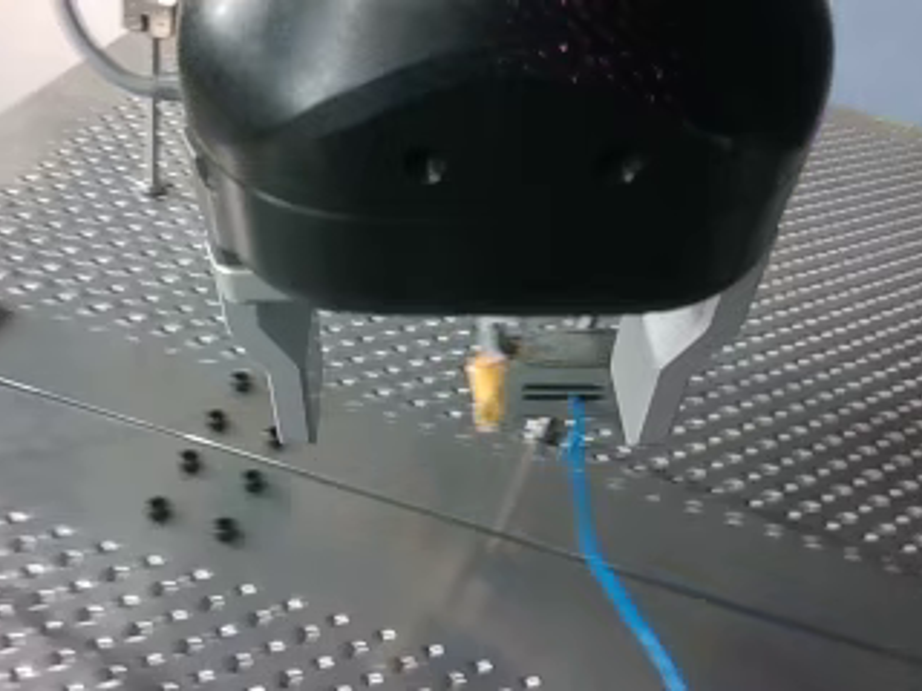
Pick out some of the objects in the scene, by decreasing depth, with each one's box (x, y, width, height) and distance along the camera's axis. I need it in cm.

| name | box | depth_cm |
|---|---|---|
| black bolt | [213, 518, 29, 26] | 37.2 |
| black bolt | [147, 495, 26, 29] | 37.0 |

